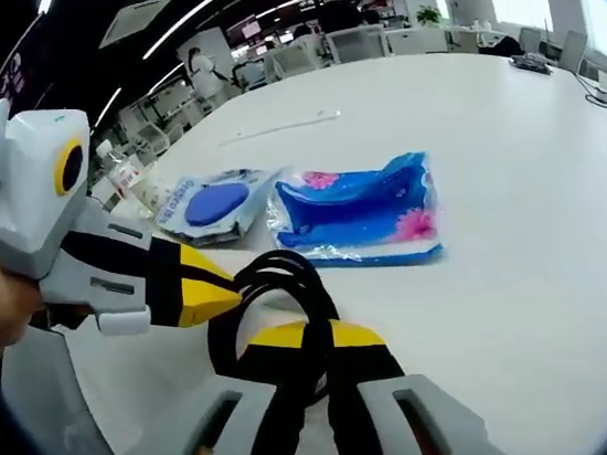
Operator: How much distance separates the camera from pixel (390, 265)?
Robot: Approximately 0.155 m
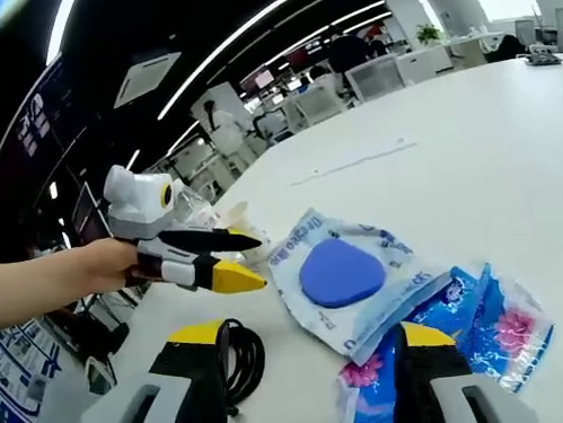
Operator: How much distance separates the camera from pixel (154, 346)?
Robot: Approximately 0.347 m
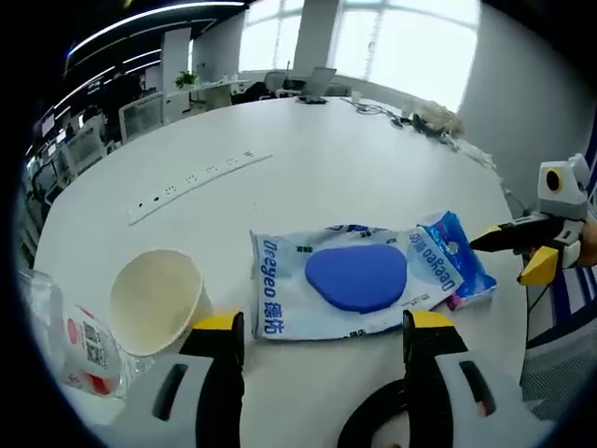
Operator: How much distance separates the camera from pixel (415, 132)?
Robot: Approximately 0.773 m
